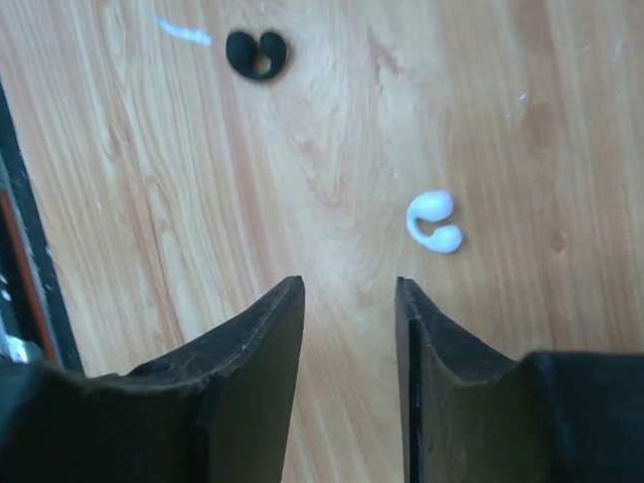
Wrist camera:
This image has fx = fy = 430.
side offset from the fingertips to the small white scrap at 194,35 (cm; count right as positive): -7
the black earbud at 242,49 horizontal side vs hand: left
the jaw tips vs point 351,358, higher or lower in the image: higher
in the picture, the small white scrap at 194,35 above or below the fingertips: above
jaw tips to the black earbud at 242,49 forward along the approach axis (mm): 105
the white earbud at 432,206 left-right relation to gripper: right
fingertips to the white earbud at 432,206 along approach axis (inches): 2
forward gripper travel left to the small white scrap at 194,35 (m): 0.13
